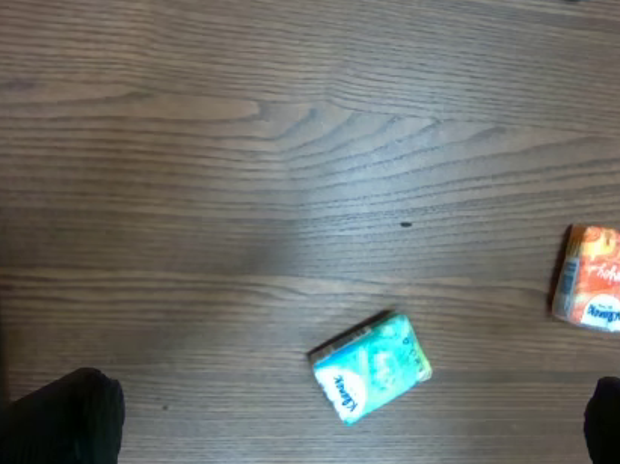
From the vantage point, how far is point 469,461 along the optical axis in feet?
1.26

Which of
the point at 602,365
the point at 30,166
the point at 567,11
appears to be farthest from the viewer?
the point at 602,365

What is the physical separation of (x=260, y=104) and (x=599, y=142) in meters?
0.27

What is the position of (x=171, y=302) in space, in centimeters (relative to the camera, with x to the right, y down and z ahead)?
(-9.6, 4.9, 35.3)

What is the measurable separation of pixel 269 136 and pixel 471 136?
0.15m

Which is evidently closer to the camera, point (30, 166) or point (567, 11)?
point (30, 166)

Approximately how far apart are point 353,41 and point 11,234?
269 millimetres

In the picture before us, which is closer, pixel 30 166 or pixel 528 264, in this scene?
pixel 30 166

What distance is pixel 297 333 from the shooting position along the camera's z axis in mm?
363

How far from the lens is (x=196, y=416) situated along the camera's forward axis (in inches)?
14.19

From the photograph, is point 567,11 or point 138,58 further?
point 567,11

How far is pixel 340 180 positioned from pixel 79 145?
0.18 meters

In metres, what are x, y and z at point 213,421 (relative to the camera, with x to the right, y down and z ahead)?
(-0.069, 0.137, 0.362)

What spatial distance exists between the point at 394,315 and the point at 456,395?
9.4 centimetres

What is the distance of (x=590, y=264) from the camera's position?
353 millimetres

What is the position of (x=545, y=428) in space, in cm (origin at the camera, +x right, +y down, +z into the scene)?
(19.4, 16.2, 38.8)

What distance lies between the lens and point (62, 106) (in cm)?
33.7

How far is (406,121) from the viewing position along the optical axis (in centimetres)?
36.0

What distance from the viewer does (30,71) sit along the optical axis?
0.33 meters

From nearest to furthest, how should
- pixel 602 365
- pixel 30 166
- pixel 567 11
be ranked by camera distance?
pixel 30 166, pixel 567 11, pixel 602 365

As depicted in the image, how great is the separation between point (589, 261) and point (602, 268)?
0.01 metres

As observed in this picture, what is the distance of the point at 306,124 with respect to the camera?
0.35 metres

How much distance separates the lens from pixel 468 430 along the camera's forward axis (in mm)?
381
